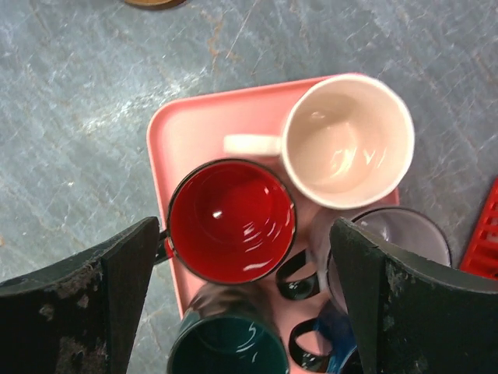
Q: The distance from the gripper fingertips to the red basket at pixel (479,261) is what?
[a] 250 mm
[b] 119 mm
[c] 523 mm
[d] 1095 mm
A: a
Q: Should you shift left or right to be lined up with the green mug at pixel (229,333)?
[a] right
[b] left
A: b
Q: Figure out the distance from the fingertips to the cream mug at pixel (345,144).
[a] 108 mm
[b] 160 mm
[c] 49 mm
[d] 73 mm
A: b
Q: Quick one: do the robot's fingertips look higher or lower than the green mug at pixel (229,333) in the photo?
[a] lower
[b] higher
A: b
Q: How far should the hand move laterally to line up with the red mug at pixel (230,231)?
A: 13 mm to the left.
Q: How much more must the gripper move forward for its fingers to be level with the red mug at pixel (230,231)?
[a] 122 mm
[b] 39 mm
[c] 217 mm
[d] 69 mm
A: d
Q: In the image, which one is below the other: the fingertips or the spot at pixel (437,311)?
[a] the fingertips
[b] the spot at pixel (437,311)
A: b
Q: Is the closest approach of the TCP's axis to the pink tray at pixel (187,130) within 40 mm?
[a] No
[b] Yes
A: a
